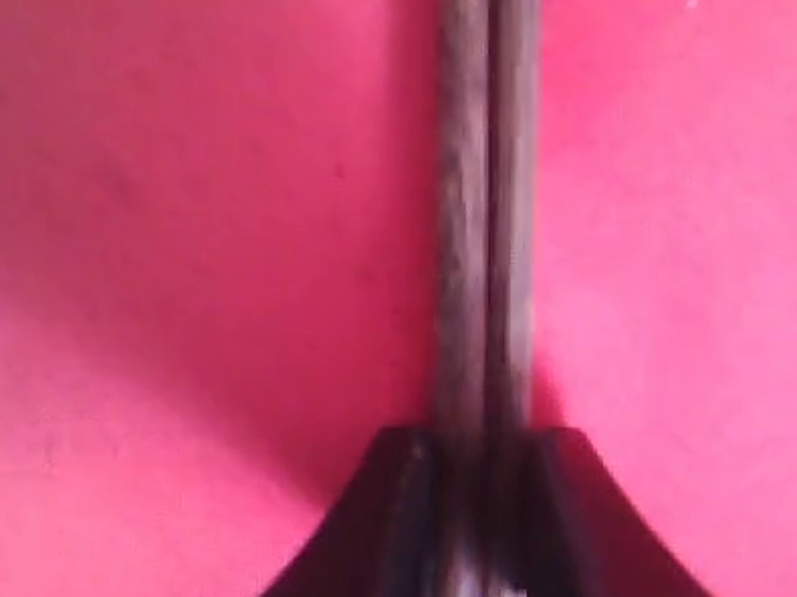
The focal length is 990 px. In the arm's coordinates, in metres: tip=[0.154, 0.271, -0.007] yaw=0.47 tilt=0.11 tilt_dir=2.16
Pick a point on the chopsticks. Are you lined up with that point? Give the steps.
Chopsticks: pixel (489, 85)
Spot straight below the gripper: (469, 489)
Offset right in the picture ≈ 0.001 m
Offset up in the picture ≈ 0.048 m
Picture right, in the arm's axes = (cos(yaw), sin(yaw)) = (cos(0.47), sin(0.47)) = (0.892, 0.453)
Picture up, in the arm's axes = (-sin(yaw), cos(yaw)) = (-0.453, 0.892)
Move = offset right · picture right + offset up · picture up = 0.001 · (0.892, 0.453) + 0.048 · (-0.453, 0.892) = (-0.021, 0.043) m
Goal = tip + move = (0.154, 0.271) + (-0.021, 0.043) = (0.133, 0.314) m
Distance to move = √((-0.021)² + 0.043²) = 0.048 m
Lined up (within 0.02 m)? 0.048 ≥ 0.02, so no
